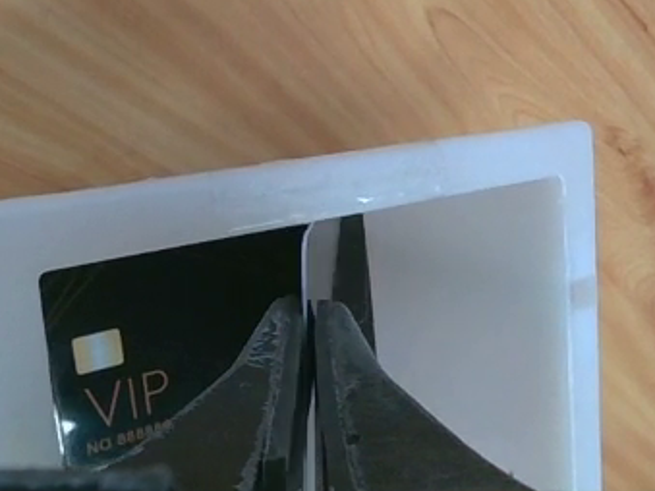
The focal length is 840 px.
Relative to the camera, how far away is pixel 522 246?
0.17m

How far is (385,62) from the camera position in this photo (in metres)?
0.23

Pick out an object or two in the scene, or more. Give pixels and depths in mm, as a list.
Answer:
- dark grey-black credit card [142, 333]: 194 mm
- white two-compartment plastic tray [256, 186]: 133 mm

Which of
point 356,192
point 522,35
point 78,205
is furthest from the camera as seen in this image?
point 522,35

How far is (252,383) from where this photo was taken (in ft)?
0.34

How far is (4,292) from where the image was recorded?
11.4 cm

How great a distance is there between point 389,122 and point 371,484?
172 millimetres

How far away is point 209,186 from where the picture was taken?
0.423 ft

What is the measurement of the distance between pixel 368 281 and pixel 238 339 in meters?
0.04

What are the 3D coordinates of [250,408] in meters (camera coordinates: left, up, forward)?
(0.009, -0.019, 0.096)

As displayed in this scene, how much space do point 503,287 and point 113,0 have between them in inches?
4.37

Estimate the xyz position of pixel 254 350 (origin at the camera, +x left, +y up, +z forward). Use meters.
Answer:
(0.010, -0.015, 0.118)

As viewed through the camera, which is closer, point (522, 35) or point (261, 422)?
point (261, 422)

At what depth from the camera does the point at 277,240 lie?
0.689 ft

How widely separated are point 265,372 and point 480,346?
0.10 m

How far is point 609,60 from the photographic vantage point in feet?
0.92

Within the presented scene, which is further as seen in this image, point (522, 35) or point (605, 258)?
point (605, 258)

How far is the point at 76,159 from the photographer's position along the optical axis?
0.19m
